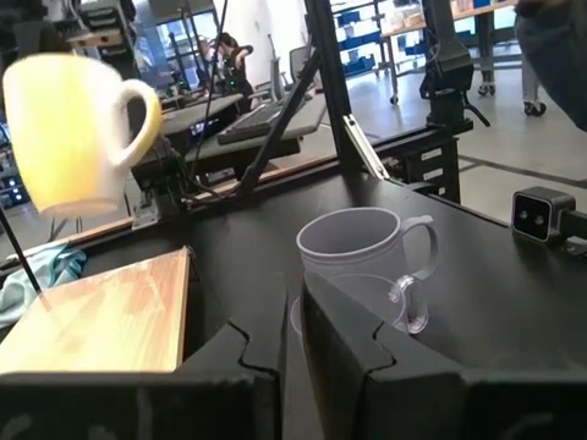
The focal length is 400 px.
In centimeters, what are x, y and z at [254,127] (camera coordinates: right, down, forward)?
(-10.0, -23.5, 100.6)

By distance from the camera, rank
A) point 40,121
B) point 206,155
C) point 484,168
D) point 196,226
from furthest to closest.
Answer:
point 484,168 → point 206,155 → point 196,226 → point 40,121

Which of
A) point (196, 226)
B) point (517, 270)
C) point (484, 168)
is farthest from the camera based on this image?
point (484, 168)

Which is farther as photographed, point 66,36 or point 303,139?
point 303,139

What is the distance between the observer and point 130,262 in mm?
610

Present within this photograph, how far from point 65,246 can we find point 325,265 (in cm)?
56.5

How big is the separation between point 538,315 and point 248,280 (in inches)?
11.35

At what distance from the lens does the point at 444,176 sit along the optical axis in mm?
872

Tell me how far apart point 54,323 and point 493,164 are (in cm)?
294.4

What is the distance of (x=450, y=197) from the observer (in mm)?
892

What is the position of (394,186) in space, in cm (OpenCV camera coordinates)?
(16.0, -5.4, 65.4)

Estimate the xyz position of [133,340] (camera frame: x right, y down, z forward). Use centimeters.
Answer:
(-14.5, 11.0, 34.6)

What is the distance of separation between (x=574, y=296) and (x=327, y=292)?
33.3cm

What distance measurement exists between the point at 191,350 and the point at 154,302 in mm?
68

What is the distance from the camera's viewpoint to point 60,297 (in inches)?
17.94

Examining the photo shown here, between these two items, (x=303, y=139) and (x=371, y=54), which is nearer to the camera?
(x=303, y=139)

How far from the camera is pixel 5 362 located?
348mm

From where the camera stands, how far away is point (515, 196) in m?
0.427

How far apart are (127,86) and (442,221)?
15.39 inches

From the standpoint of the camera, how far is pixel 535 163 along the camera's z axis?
2.672 meters

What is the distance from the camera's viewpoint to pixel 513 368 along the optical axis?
0.939 feet

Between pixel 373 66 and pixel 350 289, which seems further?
pixel 373 66

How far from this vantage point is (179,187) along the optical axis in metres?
0.741
